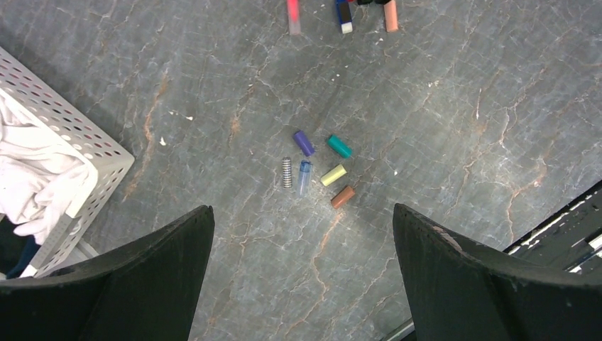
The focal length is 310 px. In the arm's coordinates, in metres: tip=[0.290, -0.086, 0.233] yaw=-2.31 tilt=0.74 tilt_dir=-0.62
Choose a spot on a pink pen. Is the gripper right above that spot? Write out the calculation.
Pink pen: at (291, 28)
Where the gripper would land: (324, 159)
Gap right in the image ~ -0.035 m
Gap up in the image ~ 0.148 m
Image right, in the arm's axes = (cos(yaw), sin(yaw)) = (cos(-2.31), sin(-2.31)) = (-0.674, -0.739)
Image up, in the arm's axes = (-sin(yaw), cos(yaw)) = (0.739, -0.674)
Move = gap right * image right + gap up * image up = -0.035 * (-0.674, -0.739) + 0.148 * (0.739, -0.674) = (0.133, -0.074) m
Target = tip + move = (0.290, -0.086) + (0.133, -0.074) = (0.423, -0.160) m
Length of the move = sqrt(0.133**2 + (-0.074)**2) = 0.152 m
Lined up (within 0.02 m)? 0.152 >= 0.02, so no
